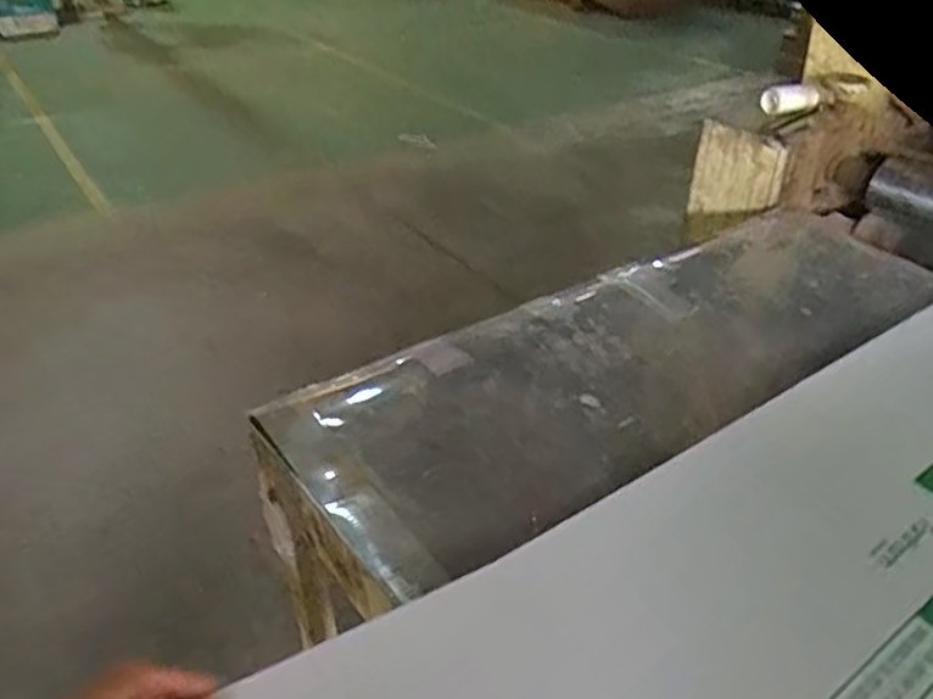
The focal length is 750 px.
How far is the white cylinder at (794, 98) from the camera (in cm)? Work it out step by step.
Edge pixels: (759, 102), (820, 96)
True size ≈ 10.2 cm
Size in the image = √((820 − 759)² + (102 − 96)²) = 61 px
Depth = focal length × true size / size in the image = 750 × 10.2 / 61 = 125.4 cm
